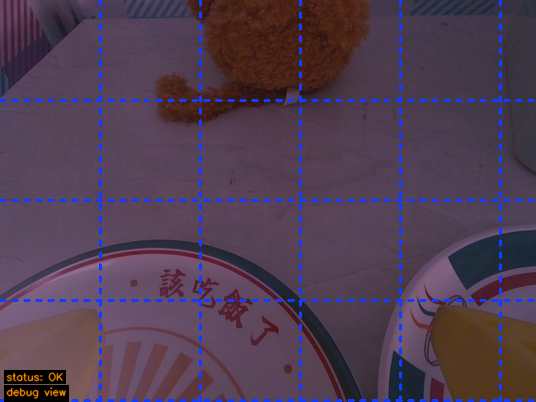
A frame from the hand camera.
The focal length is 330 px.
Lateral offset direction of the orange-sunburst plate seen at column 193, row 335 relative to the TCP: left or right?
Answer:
Left
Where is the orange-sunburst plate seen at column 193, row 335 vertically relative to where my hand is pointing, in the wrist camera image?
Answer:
Down: 4.7 cm
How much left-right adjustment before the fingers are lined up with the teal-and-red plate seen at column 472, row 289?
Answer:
Right: 9.4 cm
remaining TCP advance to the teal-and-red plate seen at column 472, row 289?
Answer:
About 4.6 cm
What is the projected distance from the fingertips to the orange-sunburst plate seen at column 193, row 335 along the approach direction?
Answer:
About 3.9 cm
